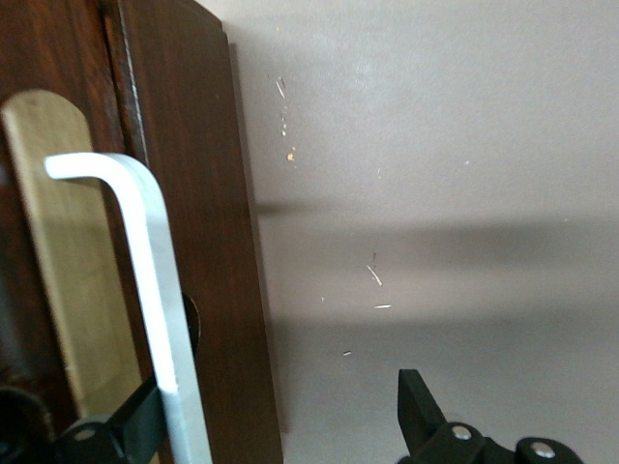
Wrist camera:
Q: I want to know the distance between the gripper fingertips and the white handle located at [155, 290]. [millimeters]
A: 75 millimeters
